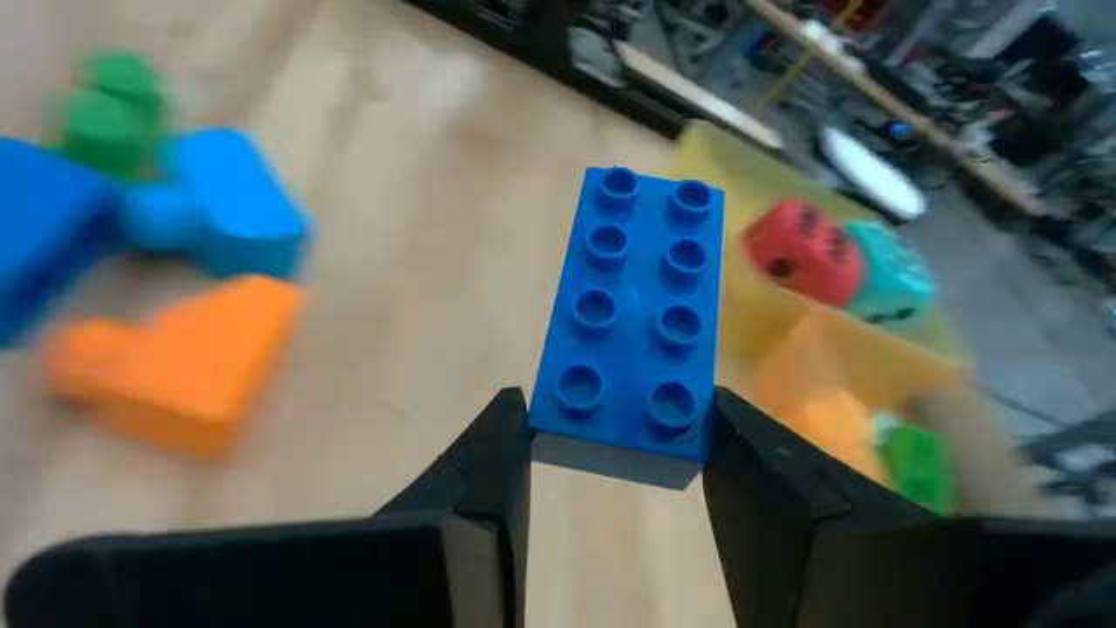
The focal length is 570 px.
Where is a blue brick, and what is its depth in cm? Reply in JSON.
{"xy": [621, 398], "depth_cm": 10.0}
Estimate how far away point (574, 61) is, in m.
0.520
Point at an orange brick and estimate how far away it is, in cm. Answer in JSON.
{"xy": [168, 375], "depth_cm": 18.1}
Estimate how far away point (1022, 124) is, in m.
4.437
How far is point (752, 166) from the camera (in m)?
0.496
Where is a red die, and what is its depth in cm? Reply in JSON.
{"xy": [799, 246], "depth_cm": 39.0}
